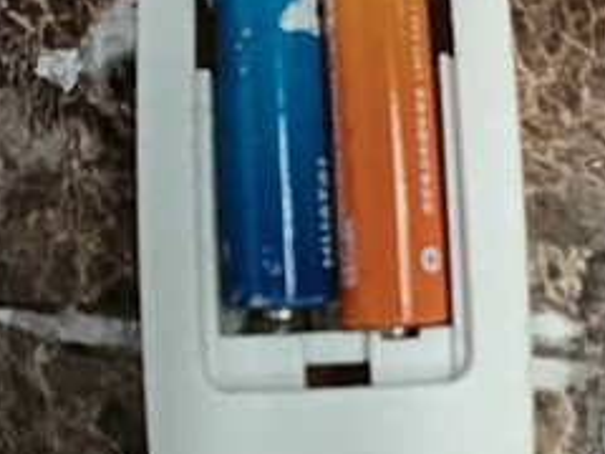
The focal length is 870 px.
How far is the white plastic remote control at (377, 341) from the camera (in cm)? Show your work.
Real size ≈ 3.4 cm
Endpoints: (145, 350), (528, 336)
Apparent size = √((528 − 145)² + (350 − 336)²) = 383 px
Depth = focal length × real size ÷ apparent size = 870 × 3.4 ÷ 383 = 7.7 cm
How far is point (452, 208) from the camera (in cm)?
7.7
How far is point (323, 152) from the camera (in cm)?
7.7
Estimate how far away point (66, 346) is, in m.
0.099
